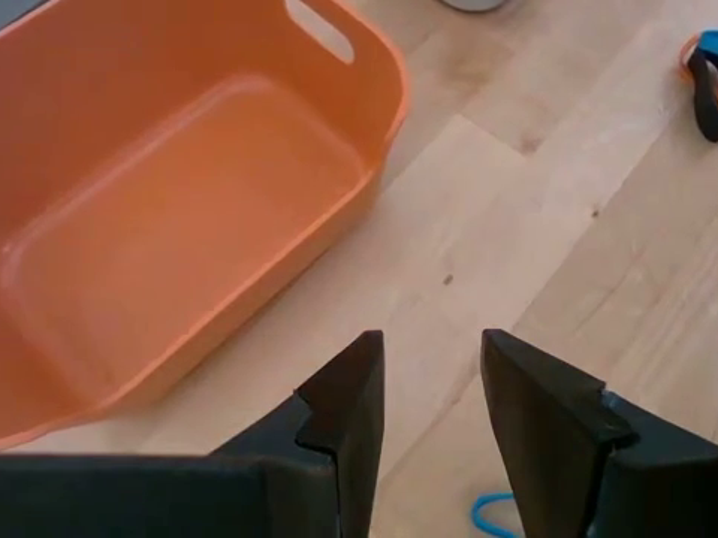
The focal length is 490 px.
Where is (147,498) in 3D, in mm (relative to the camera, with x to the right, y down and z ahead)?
(-16, 17, 36)

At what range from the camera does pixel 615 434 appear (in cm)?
6.0

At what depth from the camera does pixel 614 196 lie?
24.5 centimetres

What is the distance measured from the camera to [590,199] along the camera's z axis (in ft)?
0.80

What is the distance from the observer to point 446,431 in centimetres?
21.1

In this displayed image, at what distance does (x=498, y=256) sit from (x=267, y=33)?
0.529 ft

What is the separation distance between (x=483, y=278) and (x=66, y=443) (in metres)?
0.20

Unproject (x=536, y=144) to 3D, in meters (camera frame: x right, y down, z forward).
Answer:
(0.096, -0.068, 0.258)

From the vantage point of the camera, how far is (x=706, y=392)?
209mm

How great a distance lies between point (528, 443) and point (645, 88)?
0.877ft

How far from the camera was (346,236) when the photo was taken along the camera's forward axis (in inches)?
9.68

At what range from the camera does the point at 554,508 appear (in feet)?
0.23

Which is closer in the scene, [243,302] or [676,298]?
[243,302]

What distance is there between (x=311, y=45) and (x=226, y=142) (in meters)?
0.07

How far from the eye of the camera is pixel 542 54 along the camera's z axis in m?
0.28

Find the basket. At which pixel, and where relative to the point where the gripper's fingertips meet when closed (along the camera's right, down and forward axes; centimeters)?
(129,224), offset (-13.3, -4.3, 14.5)

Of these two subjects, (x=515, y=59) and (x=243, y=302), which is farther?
(x=515, y=59)

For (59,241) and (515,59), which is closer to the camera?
(59,241)
